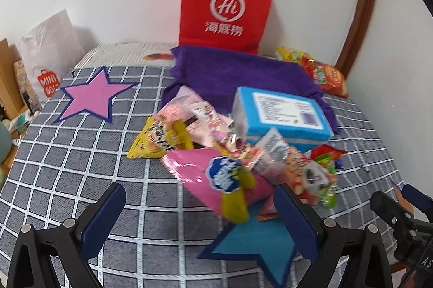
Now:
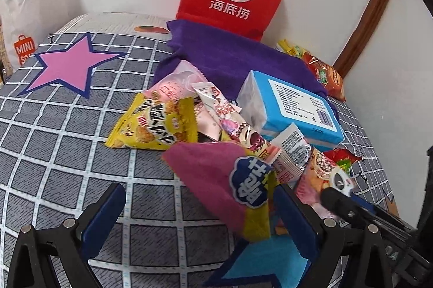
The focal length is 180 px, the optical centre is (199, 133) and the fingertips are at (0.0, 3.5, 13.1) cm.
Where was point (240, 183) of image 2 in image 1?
[214, 175]
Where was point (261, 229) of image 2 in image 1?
[239, 212]
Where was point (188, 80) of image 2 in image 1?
[186, 102]
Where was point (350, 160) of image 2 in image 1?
[334, 154]
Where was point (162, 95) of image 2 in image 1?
[168, 117]
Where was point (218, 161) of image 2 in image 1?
[198, 160]
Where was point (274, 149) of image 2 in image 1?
[257, 151]
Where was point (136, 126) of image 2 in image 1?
[147, 142]
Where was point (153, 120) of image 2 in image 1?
[158, 137]
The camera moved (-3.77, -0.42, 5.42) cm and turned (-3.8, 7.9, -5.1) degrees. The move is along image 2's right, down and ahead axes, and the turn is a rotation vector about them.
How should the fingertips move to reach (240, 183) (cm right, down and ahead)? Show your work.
In image 1: (214, 175)
Lens distortion: small
Without the rotation = (214, 175) rotated by (3.8, -7.9, 5.1) degrees = (186, 163)
Parallax in x = 186 - 240 = -54 px
Pixels from centre = 186 - 199 = -13 px
Depth = (focal length × move right - pixels from centre × move ahead) / parallax = (180 × (-3.77) - (-13) × 5.42) / (-54) = (-678.6 - (-70.46)) / (-54) = -608.14 / (-54) = 11.3 cm
Right of the camera ≈ 2.7 cm
Down from the camera ≈ 3.3 cm
From the fingertips = (right, down, depth) - fingertips = (2.7, 3.3, 11.3) - (0.0, 3.5, 13.1) = (2.7, -0.2, -1.8) cm
Between the fingers? maybe
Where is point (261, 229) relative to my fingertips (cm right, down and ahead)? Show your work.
In image 1: (239, 212)
Lens distortion: too large to triangulate
Depth by eye ≈ 11.2 cm
Right of the camera ≈ 4.5 cm
Down from the camera ≈ 7.0 cm
From the fingertips = (right, down, depth) - fingertips = (4.5, 7.0, 11.2) - (0.0, 3.5, 13.1) = (4.5, 3.5, -1.9) cm
Between the fingers? no
